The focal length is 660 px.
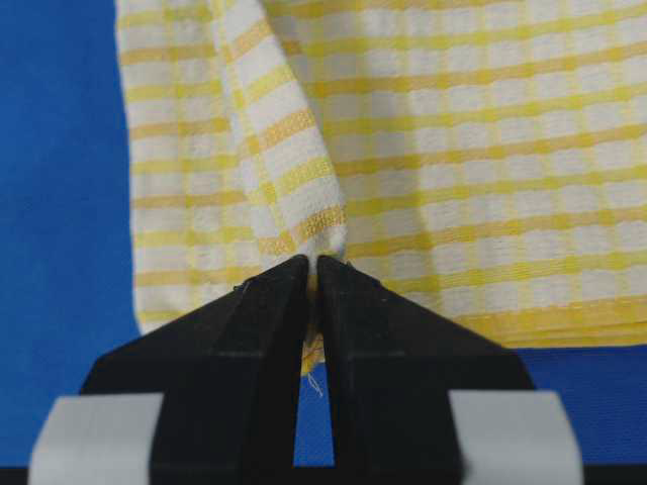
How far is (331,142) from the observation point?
0.215 m

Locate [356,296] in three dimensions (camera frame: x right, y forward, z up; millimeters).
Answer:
(6, 113, -8)

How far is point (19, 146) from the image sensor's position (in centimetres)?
24.7

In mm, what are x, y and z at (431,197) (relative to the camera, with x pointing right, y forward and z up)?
(35, 208, 17)

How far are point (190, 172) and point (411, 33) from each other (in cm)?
9.0

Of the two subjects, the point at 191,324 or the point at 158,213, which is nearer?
the point at 191,324

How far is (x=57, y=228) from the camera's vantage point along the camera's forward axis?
0.772 feet

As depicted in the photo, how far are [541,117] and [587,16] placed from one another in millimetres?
41

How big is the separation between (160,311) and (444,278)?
0.086 metres

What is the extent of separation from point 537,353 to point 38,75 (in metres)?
0.208

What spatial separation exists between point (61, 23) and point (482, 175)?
0.172m

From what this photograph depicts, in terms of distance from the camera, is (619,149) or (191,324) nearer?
(191,324)

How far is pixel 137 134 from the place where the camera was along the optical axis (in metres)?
0.212

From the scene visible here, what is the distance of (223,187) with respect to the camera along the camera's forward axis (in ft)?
0.673

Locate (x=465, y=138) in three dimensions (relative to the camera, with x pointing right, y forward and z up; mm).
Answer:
(48, 215, 37)

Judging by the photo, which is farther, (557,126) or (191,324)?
(557,126)

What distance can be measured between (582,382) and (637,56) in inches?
4.32

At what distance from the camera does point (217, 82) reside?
0.217m

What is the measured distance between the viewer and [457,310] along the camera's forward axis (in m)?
0.197

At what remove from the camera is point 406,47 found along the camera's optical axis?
22.5 cm

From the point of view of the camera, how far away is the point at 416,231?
20.4 cm
